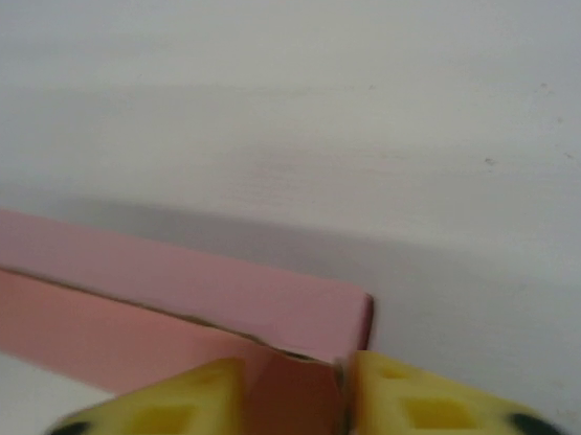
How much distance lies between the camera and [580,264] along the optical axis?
20.1 centimetres

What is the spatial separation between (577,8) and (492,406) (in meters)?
0.340

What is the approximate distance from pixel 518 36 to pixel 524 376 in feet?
0.775

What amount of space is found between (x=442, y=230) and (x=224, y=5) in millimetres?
286

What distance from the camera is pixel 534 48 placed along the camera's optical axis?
0.281 meters

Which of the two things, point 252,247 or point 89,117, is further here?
point 89,117

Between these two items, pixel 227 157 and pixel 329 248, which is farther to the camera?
pixel 227 157

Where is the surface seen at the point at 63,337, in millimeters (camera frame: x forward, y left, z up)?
(102, 57, -30)

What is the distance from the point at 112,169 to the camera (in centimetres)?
28.2

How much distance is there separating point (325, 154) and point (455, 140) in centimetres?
8.1

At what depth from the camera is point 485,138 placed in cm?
24.9

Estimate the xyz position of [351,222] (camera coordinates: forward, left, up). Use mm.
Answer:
(232, -34, -3)

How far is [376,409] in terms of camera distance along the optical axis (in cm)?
6.8

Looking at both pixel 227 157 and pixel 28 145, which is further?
pixel 28 145

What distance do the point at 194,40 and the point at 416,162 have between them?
0.222 m

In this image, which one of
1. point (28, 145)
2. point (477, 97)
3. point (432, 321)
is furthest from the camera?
point (28, 145)

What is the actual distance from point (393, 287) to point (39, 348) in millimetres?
157

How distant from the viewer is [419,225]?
22.5 centimetres

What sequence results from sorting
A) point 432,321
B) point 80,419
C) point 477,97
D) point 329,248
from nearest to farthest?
point 80,419
point 432,321
point 329,248
point 477,97

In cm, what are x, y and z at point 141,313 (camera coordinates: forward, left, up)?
(9.4, 3.4, -2.2)

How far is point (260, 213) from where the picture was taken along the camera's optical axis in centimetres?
24.4

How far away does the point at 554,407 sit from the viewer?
0.172 meters

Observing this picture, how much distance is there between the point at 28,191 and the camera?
0.932 ft
